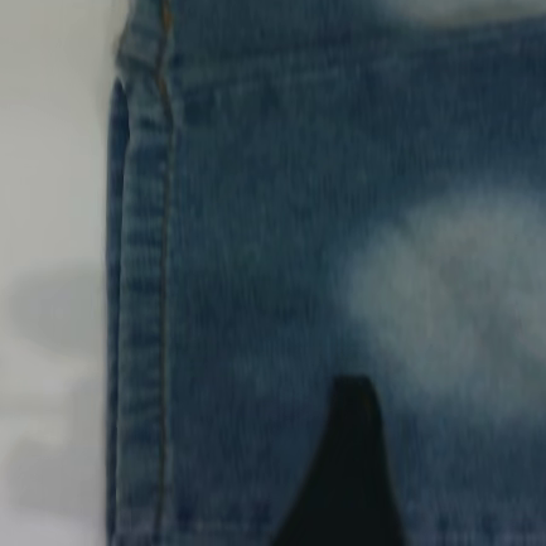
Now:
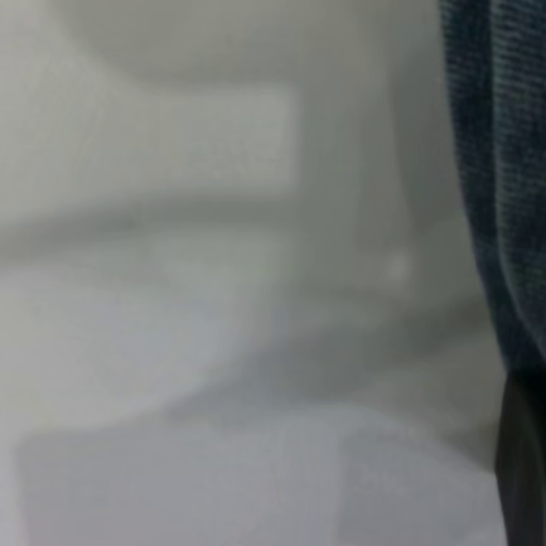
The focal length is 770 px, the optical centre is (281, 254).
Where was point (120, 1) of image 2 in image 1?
out of view
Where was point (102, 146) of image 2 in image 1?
out of view
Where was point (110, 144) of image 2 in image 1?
out of view
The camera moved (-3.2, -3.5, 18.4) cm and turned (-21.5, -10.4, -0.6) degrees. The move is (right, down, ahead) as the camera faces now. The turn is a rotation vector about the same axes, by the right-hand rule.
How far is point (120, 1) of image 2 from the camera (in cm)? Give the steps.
Match in image 1: out of view, so can't triangulate
Depth ~ 10.2 cm
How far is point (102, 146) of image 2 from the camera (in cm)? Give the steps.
Match in image 1: out of view, so can't triangulate
Depth ~ 10.6 cm
